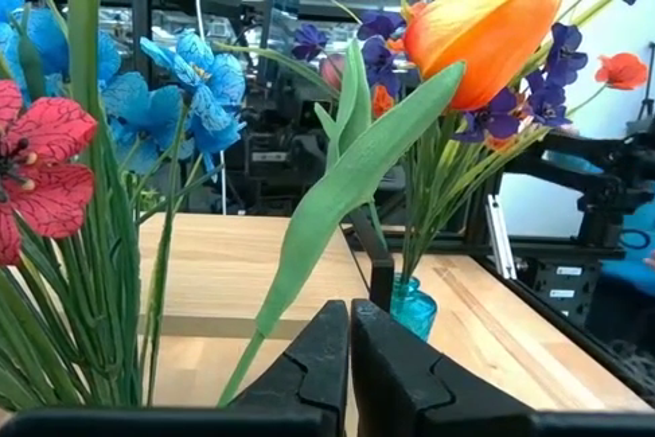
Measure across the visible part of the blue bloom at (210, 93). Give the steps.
Physical span ≈ 3.8 cm
Edges: (180, 37), (236, 139)
Span in pixels = √((236 - 180)² + (139 - 37)²) = 116 px
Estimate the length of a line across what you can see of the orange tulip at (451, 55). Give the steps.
Physical span ≈ 3.6 cm
Edges: (408, 55), (531, 55)
Span in pixels = 531 - 408 = 123 px
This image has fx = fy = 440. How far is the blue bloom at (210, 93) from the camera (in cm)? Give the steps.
Distance = focal length × physical span / span in pixels = 440 × 3.8 / 116 = 14.4 cm
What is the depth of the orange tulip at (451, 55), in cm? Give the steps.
Distance = focal length × physical span / span in pixels = 440 × 3.6 / 123 = 12.9 cm
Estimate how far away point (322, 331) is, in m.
0.09
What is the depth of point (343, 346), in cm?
7.9
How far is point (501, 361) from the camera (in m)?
0.47
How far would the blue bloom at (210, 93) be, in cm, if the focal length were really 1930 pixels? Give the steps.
Distance = focal length × physical span / span in pixels = 1930 × 3.8 / 116 = 63.2 cm
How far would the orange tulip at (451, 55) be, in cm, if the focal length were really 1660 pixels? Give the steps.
Distance = focal length × physical span / span in pixels = 1660 × 3.6 / 123 = 48.6 cm
